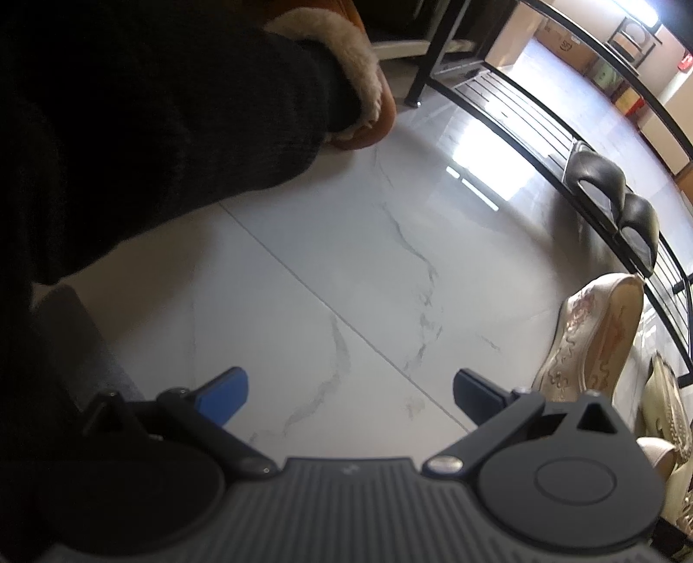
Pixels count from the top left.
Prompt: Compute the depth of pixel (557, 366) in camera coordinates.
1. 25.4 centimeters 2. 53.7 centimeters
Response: 1.

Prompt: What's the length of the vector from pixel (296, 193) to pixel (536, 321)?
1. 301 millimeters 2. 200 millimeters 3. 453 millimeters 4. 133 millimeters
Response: 1.

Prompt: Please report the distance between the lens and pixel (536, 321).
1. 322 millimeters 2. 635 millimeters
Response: 1.

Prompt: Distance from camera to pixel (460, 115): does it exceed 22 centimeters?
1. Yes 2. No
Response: 1.

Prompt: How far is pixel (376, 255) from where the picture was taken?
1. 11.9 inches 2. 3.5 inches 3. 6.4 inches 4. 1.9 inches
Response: 1.

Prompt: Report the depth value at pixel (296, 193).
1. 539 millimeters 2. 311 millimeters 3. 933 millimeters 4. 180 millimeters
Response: 2.

